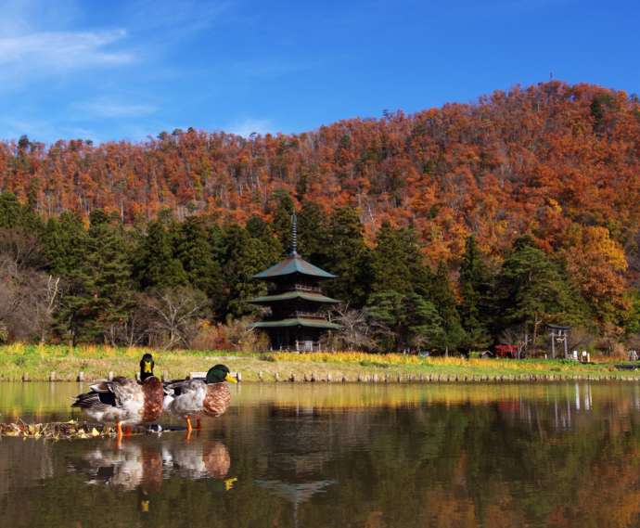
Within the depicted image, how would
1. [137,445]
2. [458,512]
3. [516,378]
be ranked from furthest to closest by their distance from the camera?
1. [516,378]
2. [137,445]
3. [458,512]

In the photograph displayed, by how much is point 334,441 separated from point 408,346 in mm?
40997

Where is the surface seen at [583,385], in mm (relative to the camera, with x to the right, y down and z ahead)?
(10875, 5007, 28375)

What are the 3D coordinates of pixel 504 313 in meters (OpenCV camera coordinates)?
(14.35, 3.83, 53.66)

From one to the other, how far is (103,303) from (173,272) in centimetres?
560

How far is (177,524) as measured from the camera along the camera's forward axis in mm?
5359

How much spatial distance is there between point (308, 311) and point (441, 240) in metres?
26.9

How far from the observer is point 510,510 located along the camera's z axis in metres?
5.82

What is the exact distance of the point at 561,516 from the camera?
18.5 ft

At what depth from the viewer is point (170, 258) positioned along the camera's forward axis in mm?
51906

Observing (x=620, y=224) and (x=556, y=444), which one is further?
(x=620, y=224)

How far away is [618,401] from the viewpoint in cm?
1877

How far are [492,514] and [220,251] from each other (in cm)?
5342

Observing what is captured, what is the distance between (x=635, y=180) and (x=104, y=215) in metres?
56.2

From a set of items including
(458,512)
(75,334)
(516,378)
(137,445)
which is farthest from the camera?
(75,334)

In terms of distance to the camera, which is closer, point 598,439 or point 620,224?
point 598,439

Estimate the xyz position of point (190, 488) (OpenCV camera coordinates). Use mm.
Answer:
(-1235, 2143, 6574)

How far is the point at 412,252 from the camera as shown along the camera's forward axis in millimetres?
56969

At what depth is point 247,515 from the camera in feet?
18.5

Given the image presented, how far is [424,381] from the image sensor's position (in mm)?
29797

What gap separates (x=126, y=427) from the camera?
10922 millimetres

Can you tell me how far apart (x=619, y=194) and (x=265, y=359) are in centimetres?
5554

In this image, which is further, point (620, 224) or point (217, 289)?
point (620, 224)
